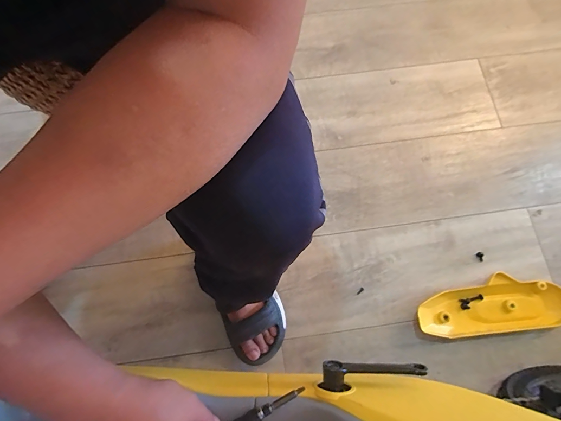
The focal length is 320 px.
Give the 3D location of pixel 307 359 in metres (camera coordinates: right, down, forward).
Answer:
(0.052, 0.294, 0.626)

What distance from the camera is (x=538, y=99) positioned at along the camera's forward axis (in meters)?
0.786

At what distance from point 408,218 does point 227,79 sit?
2.108 feet

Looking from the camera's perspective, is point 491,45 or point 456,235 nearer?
point 456,235

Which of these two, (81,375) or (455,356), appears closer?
(81,375)

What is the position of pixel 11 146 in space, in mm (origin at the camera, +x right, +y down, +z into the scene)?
(-654, -154, 763)

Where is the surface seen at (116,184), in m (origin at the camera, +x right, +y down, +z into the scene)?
(-0.078, -0.012, 0.149)

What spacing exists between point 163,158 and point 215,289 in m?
0.403

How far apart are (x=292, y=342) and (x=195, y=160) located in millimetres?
559

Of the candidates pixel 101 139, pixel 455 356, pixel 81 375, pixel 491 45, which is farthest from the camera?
pixel 491 45

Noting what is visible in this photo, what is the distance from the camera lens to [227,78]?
0.156 metres

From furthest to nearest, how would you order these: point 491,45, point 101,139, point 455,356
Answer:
point 491,45 > point 455,356 > point 101,139

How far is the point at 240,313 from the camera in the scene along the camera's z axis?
596 millimetres

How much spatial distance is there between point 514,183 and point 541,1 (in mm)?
515

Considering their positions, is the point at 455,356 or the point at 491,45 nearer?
the point at 455,356

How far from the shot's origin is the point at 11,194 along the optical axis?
0.139 m

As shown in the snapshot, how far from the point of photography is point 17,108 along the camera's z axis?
2.525 feet

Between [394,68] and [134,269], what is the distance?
778mm

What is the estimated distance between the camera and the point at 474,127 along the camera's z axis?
30.43 inches

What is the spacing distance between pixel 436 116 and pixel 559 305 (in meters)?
0.469

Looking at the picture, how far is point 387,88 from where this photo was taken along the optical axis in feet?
2.605

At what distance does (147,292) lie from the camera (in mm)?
664

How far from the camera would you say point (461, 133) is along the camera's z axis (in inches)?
30.13
